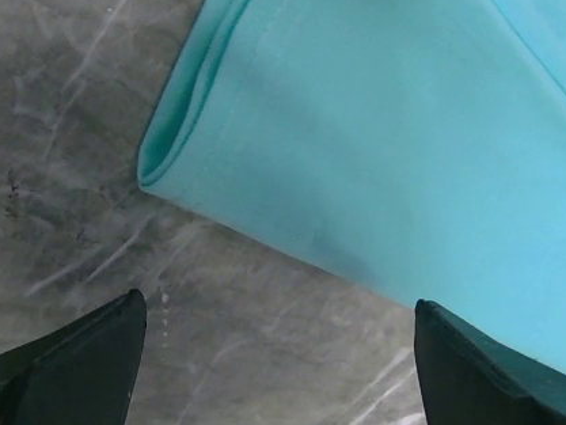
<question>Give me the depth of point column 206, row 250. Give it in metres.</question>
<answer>0.168</answer>
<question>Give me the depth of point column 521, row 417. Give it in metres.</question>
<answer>0.075</answer>
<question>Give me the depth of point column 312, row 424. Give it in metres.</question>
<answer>0.217</answer>
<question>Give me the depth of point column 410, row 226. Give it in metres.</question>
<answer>0.197</answer>
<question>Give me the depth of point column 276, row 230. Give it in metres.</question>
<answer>0.165</answer>
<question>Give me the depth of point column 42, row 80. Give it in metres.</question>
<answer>0.133</answer>
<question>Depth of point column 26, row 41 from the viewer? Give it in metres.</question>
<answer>0.129</answer>
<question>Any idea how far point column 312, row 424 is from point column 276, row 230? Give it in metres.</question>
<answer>0.099</answer>
